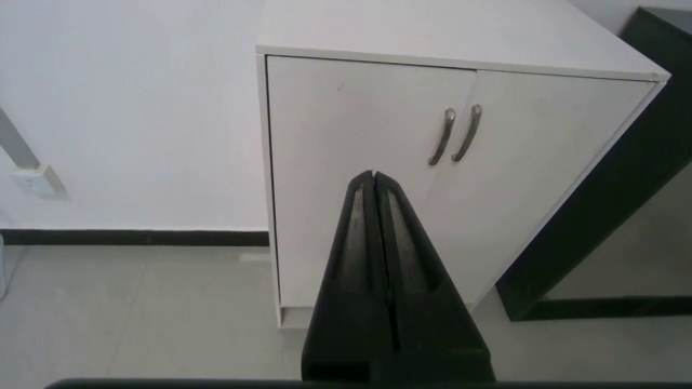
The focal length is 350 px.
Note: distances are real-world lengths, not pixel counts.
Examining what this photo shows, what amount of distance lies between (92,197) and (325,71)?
2.526 ft

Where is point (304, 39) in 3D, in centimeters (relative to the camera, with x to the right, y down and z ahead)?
(-4.0, -16.0, 35.9)

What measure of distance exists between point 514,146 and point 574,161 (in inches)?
4.47

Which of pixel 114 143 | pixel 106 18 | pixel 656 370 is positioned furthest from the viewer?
pixel 656 370

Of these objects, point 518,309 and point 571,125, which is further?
point 518,309

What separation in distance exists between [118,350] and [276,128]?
0.738 meters

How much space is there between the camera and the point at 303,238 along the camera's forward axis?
579 mm

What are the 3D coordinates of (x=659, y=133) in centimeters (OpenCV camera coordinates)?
(51.7, -10.6, 58.1)

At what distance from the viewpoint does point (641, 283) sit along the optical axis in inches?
34.05

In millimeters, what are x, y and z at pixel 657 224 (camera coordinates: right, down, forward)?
(592, 50, 667)

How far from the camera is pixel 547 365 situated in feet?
3.001

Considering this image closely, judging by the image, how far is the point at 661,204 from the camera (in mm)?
618

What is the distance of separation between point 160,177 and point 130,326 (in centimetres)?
37.0

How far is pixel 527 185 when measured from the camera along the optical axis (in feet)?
1.780

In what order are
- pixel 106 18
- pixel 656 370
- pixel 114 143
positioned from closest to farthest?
pixel 106 18, pixel 114 143, pixel 656 370

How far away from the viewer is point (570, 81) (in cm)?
41.4

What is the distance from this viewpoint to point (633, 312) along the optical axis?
1.017 metres

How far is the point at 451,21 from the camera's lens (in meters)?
0.439

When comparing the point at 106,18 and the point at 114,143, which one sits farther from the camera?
the point at 114,143

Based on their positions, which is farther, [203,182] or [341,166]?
[203,182]

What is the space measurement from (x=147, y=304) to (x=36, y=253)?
350 mm

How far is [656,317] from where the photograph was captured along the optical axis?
40.89 inches

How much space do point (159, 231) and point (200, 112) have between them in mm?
414
